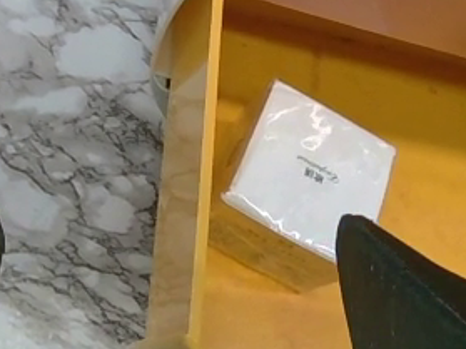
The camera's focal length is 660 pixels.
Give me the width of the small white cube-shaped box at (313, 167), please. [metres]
~0.056 metres
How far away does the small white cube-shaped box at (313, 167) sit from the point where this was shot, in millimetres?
~241 millimetres
